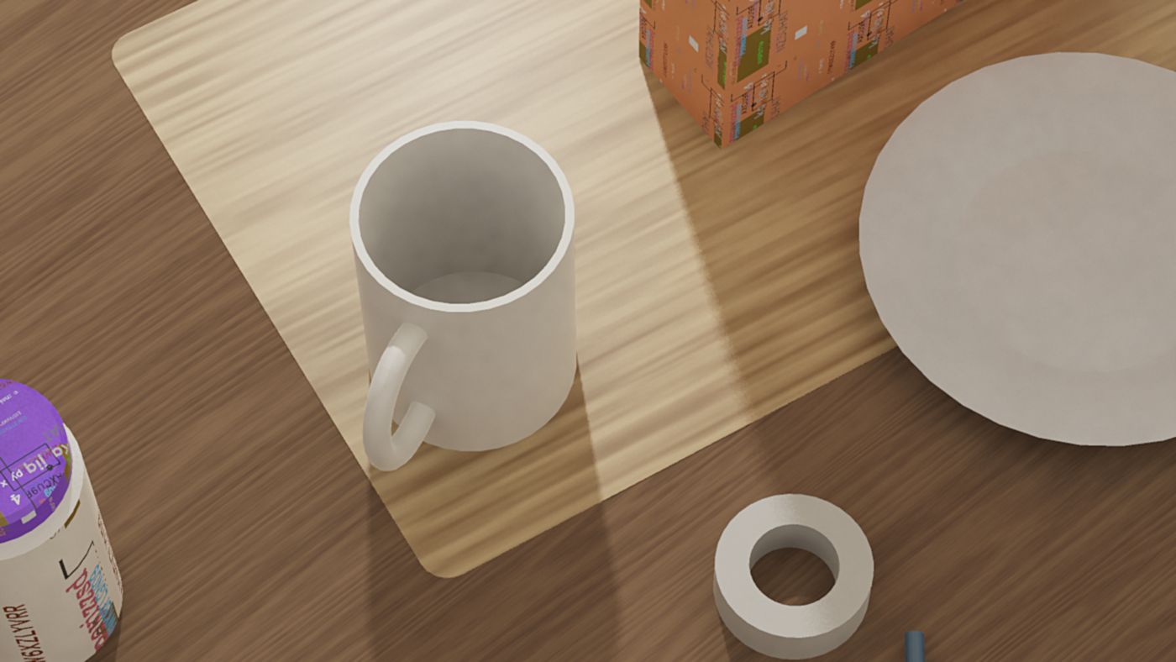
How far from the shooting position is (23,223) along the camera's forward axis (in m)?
1.182

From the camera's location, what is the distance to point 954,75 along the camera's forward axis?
1213 mm

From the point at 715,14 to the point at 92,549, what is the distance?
29.8 cm

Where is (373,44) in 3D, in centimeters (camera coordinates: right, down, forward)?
(-8.5, -11.3, 122.2)

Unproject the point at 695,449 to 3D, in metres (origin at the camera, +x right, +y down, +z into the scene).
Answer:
(0.040, 0.044, 1.132)

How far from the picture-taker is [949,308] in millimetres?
1151

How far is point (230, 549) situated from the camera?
1.113 meters

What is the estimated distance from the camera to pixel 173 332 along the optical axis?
1.158 m

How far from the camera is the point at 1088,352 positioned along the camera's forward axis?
1147mm

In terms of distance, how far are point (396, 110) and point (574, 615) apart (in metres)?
0.227

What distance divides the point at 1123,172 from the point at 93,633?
1.401 ft

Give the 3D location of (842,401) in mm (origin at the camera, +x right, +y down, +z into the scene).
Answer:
(94, 26, 1142)

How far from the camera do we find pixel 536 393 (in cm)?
111.2

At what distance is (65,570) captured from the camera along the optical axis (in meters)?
1.027

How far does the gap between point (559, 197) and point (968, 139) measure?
19.2 cm

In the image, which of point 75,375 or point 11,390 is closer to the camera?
point 11,390

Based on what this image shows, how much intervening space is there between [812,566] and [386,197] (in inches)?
7.95

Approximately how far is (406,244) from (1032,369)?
235 mm

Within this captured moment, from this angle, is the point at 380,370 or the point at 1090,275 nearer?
the point at 380,370

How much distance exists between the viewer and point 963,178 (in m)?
1.181
